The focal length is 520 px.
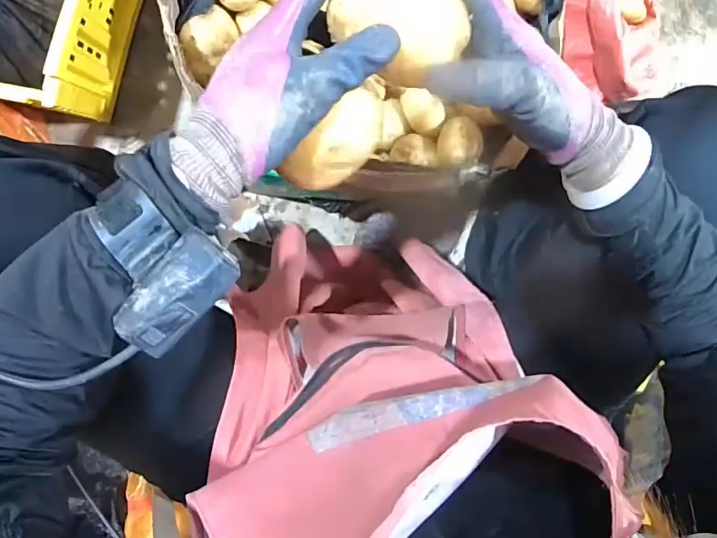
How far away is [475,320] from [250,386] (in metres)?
0.23

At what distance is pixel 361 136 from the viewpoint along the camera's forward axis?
311mm

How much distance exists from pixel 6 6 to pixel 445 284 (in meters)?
0.59

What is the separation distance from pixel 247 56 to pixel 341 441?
0.23 metres

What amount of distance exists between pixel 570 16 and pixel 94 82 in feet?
2.20

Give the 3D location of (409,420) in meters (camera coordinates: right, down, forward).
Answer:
(0.032, 0.095, 0.315)

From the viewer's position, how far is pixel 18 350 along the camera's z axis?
248 millimetres

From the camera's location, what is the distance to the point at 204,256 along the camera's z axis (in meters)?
0.24

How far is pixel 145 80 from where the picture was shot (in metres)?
0.73

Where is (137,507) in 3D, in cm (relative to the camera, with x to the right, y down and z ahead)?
(-24.3, 28.2, 51.1)

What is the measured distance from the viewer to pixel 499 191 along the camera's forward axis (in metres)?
0.68

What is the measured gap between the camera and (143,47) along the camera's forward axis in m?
0.71

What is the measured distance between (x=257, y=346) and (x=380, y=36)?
0.29 metres

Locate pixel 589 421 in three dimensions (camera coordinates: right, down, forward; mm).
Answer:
(144, 98, 293)

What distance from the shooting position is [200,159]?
0.26 m

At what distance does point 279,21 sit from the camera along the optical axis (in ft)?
0.91

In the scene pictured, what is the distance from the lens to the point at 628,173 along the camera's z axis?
30.6 centimetres
